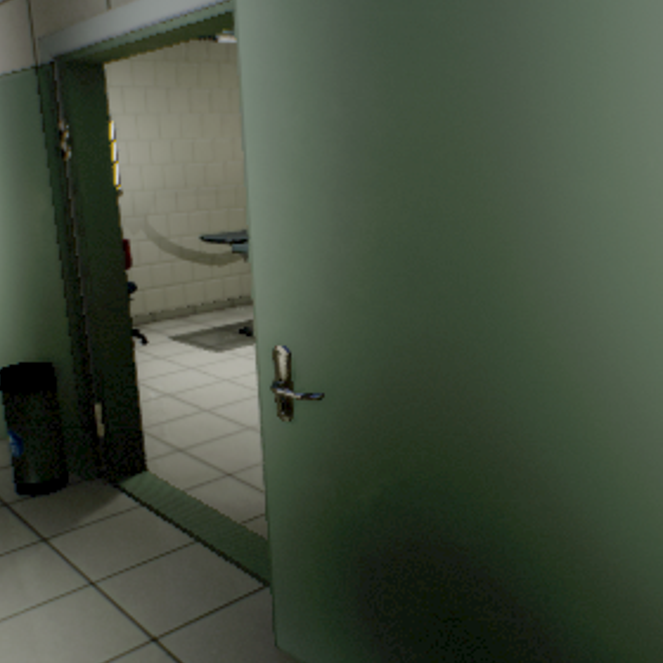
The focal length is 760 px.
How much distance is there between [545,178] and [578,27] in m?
0.28

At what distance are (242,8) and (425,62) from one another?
0.62m

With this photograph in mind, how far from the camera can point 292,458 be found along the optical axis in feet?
7.34

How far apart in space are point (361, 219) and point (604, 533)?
35.8 inches

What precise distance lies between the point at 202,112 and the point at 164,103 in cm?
45

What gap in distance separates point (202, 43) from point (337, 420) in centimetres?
675

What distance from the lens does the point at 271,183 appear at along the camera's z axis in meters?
2.08

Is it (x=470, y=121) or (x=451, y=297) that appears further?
(x=451, y=297)

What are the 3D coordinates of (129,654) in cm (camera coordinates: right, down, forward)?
(-69, 110, 251)

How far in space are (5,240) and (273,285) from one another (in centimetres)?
242

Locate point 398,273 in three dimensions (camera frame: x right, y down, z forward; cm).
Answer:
(16, -14, 184)

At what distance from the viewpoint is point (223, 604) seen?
2786 mm

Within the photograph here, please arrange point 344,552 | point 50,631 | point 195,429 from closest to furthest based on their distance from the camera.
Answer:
point 344,552 < point 50,631 < point 195,429

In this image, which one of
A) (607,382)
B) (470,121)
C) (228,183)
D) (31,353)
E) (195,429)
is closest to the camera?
(607,382)

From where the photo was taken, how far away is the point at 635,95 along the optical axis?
1.40 m

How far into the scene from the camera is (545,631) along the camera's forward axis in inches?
68.6

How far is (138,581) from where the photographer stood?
9.71 ft

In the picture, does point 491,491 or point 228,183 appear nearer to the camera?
point 491,491

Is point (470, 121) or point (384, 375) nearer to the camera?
point (470, 121)

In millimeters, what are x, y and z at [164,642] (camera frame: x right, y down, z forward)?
(-583, 1084, 2569)

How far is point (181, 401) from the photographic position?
523cm

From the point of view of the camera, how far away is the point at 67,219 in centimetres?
360

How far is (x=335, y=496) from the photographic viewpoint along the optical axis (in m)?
2.14
